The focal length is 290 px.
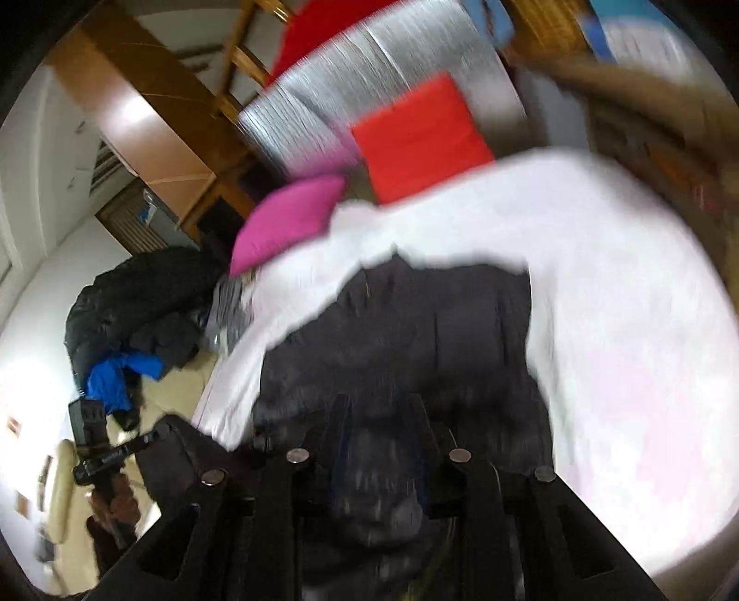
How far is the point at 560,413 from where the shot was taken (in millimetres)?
226

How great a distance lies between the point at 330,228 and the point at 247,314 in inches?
16.32

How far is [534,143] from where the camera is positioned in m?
0.76

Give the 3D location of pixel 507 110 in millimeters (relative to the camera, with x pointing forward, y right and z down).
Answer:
(687, 460, -743)

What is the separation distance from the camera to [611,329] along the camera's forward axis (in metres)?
0.23

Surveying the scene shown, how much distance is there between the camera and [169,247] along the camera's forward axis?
87.4cm

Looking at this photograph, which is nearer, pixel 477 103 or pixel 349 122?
pixel 477 103

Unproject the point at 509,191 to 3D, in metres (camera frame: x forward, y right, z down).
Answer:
(0.482, 0.275, -0.272)

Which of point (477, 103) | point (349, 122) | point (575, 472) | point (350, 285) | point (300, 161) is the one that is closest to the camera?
point (575, 472)

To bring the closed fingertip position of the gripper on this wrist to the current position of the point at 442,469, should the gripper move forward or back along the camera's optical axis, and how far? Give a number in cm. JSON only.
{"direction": "back", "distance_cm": 5.5}

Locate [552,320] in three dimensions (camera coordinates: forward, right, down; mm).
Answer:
(288, 211, -6)

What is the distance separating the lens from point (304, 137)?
935mm

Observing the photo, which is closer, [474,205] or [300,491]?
[300,491]

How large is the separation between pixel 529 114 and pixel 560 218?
70.5 cm

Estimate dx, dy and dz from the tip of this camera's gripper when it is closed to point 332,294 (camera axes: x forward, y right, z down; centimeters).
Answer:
(47.7, -9.1, -10.3)

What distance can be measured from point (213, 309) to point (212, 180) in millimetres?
539

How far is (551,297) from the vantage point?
11.98 inches

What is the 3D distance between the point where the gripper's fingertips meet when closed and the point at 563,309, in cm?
28.1

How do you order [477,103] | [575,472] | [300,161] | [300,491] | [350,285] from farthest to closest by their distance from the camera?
1. [300,161]
2. [477,103]
3. [350,285]
4. [575,472]
5. [300,491]

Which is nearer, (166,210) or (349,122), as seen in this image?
(349,122)

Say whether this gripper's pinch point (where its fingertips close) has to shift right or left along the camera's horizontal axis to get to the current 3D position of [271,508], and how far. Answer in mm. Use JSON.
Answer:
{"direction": "left", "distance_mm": 26}

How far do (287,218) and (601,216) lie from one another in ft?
2.49

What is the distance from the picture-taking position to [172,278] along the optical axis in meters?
0.79

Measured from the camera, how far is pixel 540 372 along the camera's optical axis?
26.3 cm

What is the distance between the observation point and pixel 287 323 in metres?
0.65

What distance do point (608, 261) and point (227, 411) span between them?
2.560 feet

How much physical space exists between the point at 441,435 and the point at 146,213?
207.32 inches
